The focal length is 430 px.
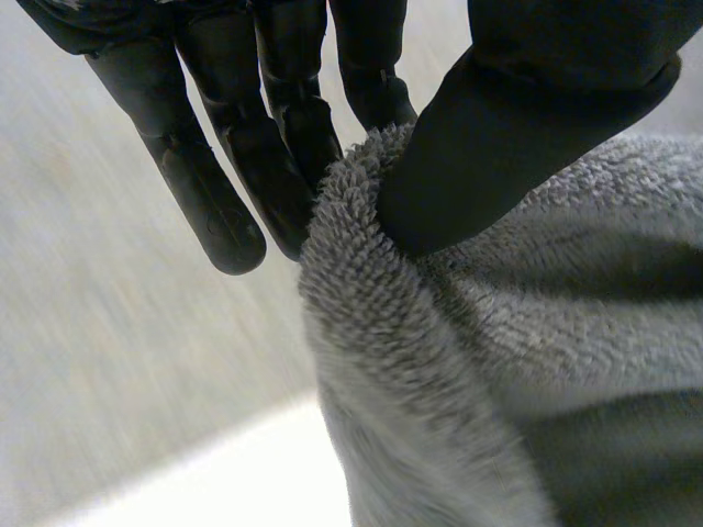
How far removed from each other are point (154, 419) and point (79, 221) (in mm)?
269

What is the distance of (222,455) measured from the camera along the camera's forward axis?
576 mm

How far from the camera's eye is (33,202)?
1.697 ft

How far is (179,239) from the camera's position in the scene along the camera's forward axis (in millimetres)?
573

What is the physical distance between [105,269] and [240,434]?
0.28 meters

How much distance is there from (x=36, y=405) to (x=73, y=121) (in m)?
0.35

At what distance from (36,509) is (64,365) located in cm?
16.8

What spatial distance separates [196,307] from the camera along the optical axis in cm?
57.5

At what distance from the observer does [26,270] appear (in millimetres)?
511

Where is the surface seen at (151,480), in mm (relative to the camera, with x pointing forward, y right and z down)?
(545, -257, 272)

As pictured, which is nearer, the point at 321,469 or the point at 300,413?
the point at 321,469

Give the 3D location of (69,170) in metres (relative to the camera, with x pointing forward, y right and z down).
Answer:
(0.532, -0.352, -0.120)

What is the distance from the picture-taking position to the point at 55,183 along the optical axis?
0.53m

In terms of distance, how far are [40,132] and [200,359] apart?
344 millimetres

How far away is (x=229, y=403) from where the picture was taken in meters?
0.58

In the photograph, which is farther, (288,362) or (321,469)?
(288,362)

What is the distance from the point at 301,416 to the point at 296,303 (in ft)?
0.53

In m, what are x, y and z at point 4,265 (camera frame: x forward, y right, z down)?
(0.504, -0.410, -0.002)

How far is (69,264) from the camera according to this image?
527 mm

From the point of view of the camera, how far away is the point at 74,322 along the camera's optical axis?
1.724ft
